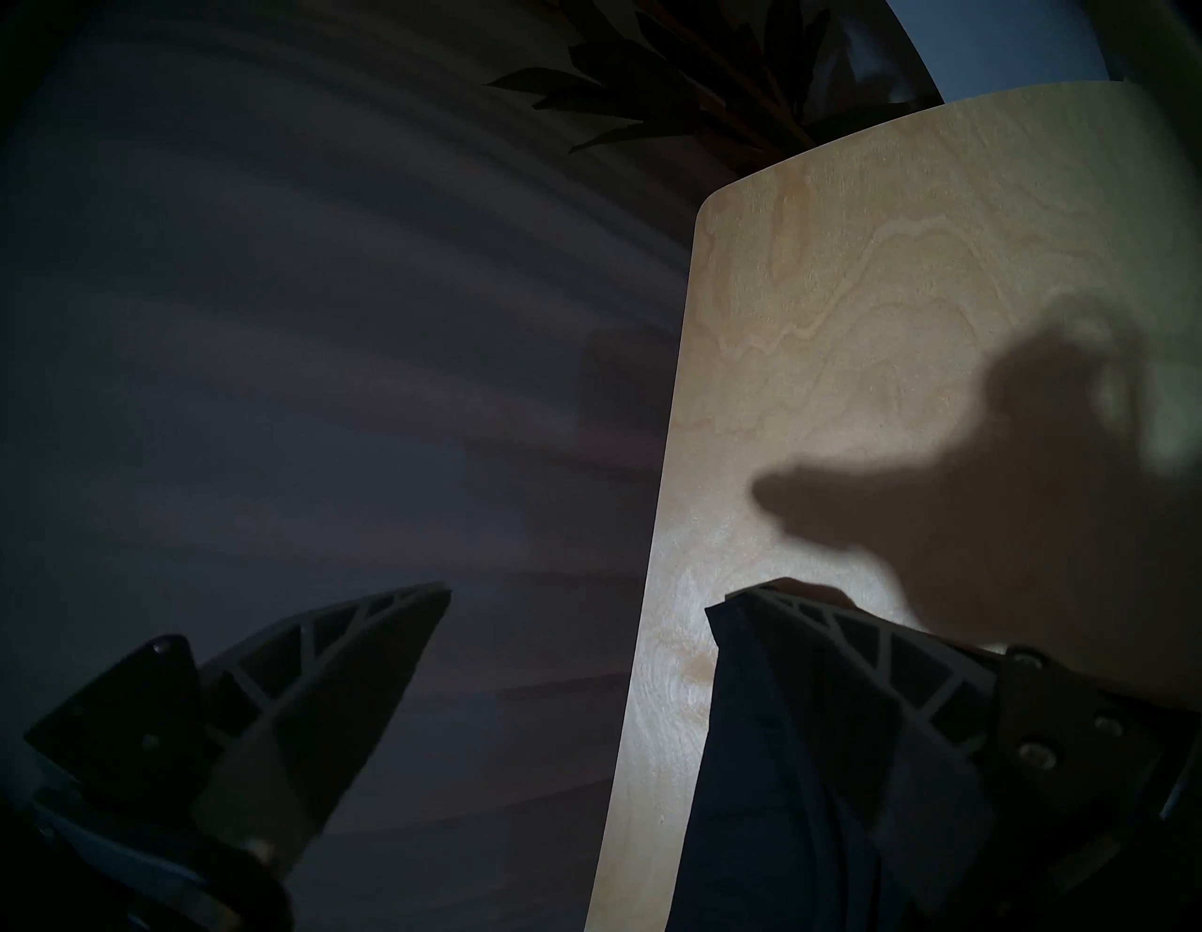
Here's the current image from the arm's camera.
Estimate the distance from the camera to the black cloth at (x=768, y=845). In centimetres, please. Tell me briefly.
20.1 cm.
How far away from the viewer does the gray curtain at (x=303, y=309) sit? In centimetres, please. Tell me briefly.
Estimated at 59.0 cm.
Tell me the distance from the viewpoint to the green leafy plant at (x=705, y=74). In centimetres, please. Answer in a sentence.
It's 69.2 cm away.
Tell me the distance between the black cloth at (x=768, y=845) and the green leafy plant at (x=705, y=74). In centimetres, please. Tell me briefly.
Just about 99.6 cm.
